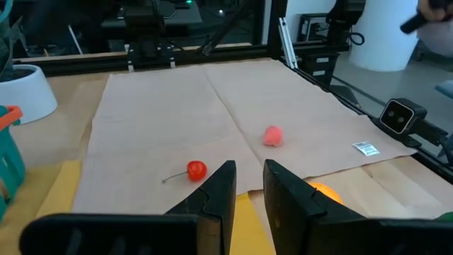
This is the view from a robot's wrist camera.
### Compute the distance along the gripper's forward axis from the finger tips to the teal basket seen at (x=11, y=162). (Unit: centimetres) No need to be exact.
about 12 centimetres

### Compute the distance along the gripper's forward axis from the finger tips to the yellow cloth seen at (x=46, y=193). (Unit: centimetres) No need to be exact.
about 13 centimetres

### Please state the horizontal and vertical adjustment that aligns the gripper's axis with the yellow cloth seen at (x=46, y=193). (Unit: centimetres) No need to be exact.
left: 22 centimetres / down: 10 centimetres

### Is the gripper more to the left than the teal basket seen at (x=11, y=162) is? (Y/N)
N

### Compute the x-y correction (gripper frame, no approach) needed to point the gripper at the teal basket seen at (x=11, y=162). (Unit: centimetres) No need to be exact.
left: 25 centimetres / down: 6 centimetres

